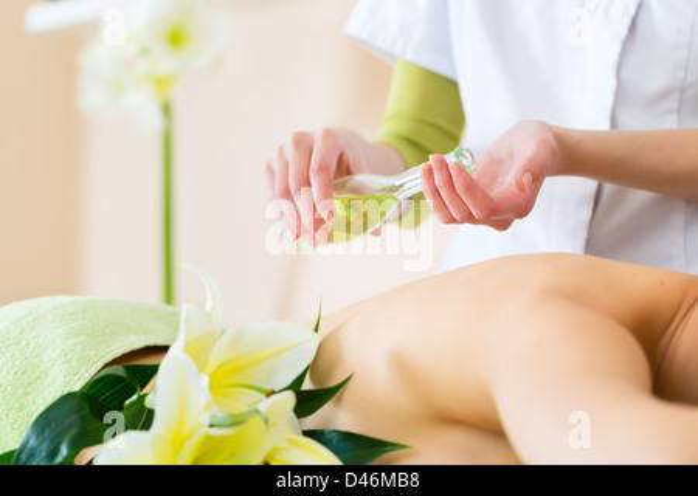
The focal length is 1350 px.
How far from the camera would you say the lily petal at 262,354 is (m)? Approximately 1.28 m
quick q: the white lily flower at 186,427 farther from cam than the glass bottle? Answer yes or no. No
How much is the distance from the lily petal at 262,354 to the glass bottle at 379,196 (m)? Approximately 0.48 m
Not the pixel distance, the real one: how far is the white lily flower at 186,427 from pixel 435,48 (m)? Approximately 1.15 m
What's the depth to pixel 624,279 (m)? Approximately 1.31 m
